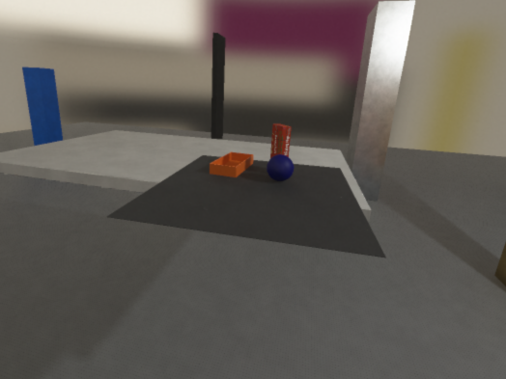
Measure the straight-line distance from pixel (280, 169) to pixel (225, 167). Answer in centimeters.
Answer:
12.2 cm
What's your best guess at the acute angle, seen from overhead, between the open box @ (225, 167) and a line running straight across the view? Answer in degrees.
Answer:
74 degrees
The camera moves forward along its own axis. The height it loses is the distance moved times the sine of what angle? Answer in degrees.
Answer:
20 degrees
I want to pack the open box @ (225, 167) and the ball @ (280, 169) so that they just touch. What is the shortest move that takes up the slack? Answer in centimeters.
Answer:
6.2 cm
